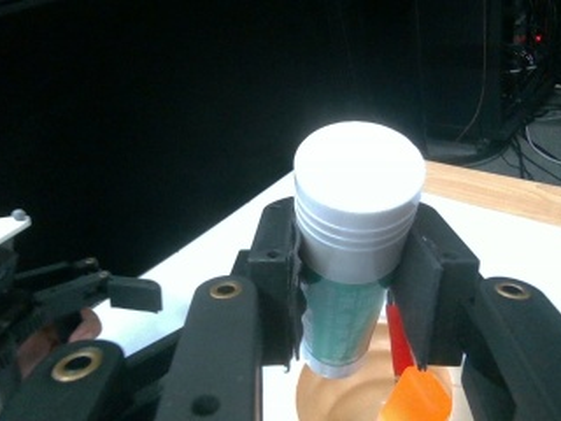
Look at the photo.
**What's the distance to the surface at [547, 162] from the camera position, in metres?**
Roughly 1.407 metres

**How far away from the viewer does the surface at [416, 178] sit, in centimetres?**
Roughly 7.8 centimetres

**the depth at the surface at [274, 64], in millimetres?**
Roughly 1163 millimetres

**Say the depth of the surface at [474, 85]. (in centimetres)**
Roughly 132.8 centimetres

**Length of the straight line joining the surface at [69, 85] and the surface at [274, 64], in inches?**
Roughly 22.3 inches

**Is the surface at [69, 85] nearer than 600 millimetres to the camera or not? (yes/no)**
No

